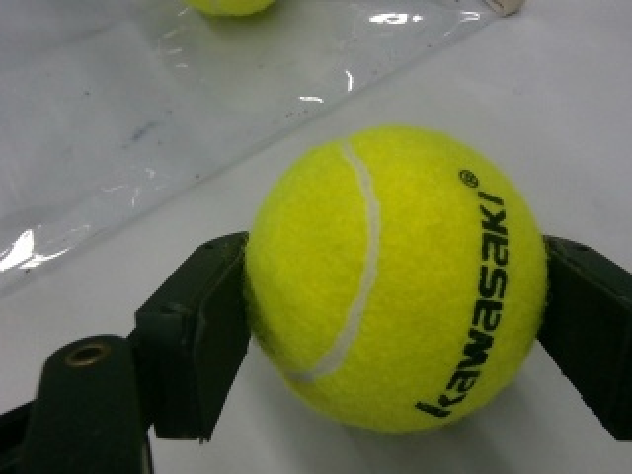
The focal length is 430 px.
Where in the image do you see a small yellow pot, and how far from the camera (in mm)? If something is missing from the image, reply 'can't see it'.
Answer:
can't see it
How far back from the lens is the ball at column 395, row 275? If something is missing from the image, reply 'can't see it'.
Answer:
66 mm.
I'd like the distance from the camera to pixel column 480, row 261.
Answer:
67 mm.
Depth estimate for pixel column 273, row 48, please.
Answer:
186 mm.
